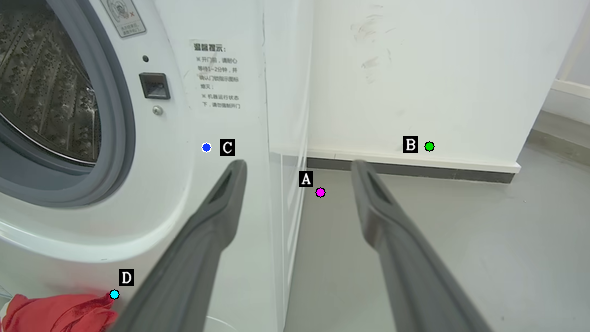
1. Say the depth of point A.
about 87.3 cm
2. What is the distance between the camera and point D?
about 41.5 cm
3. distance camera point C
about 22.9 cm
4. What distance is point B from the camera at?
about 85.6 cm
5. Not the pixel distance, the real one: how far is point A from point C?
about 67.1 cm
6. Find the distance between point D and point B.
about 88.1 cm
